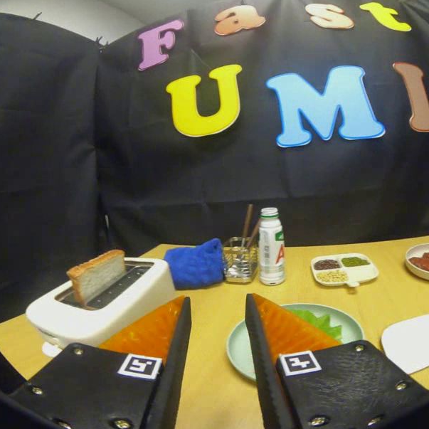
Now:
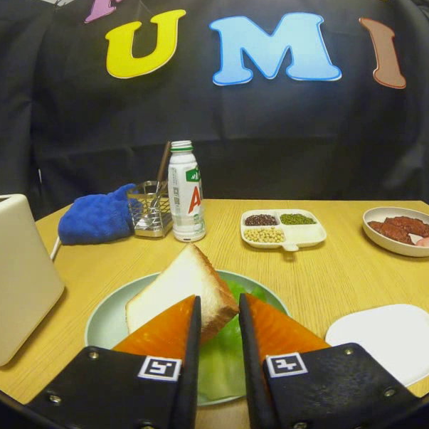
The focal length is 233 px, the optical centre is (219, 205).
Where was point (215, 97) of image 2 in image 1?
[280, 157]
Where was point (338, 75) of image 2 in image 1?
[382, 131]
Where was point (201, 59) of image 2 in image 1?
[261, 117]
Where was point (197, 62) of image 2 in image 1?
[257, 121]
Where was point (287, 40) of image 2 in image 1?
[336, 99]
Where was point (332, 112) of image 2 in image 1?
[378, 165]
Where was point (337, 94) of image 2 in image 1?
[382, 148]
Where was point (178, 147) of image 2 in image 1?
[267, 215]
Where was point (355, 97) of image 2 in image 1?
[396, 147]
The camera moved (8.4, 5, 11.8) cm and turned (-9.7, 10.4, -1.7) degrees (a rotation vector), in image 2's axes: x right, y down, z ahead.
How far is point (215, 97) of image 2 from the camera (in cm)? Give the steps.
Same point in image 1: (280, 157)
Lens distortion: too large to triangulate
Depth by eye ≈ 58.5 cm
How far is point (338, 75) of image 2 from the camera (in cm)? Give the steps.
Same point in image 1: (382, 131)
Lens distortion: too large to triangulate
Depth by eye ≈ 48.5 cm
